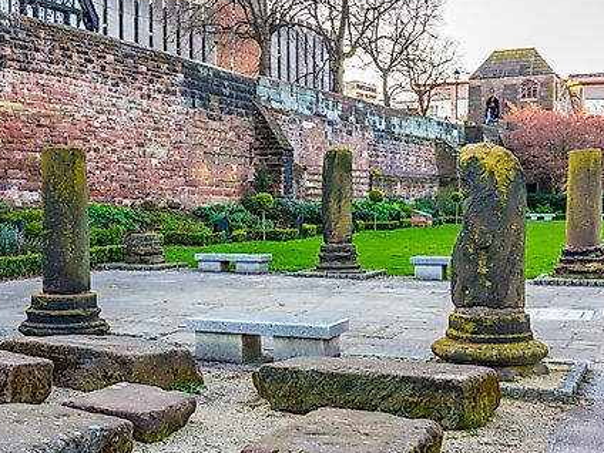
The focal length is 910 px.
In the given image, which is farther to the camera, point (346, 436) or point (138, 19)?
point (138, 19)

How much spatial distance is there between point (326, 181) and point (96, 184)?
6.80m

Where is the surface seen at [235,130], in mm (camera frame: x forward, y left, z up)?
(24123, 1753, 2536)

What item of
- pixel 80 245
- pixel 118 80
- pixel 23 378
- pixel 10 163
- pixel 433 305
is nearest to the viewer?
pixel 23 378

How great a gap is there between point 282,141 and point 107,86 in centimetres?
653

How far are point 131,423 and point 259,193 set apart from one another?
796 inches

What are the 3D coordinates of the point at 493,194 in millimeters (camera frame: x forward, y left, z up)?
(6046, -1214, 203)

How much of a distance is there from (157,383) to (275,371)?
757 millimetres

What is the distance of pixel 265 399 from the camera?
212 inches

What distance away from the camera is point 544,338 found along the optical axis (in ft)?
26.0

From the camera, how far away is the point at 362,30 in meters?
39.6

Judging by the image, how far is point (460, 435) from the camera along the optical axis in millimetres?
4765

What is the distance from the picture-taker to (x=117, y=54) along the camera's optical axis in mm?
19822

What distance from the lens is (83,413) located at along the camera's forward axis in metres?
3.96

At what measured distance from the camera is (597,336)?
8.10m

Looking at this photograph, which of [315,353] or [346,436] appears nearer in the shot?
[346,436]

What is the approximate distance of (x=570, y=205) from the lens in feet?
42.6

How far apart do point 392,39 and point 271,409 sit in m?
41.5

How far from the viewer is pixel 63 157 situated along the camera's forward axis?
7.23m

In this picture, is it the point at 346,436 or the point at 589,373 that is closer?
the point at 346,436

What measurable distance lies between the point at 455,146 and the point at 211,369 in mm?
34540

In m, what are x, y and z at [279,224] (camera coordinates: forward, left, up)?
(23.23, 0.57, 0.05)

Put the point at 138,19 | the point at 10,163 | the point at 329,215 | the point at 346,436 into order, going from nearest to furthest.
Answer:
the point at 346,436 < the point at 329,215 < the point at 10,163 < the point at 138,19
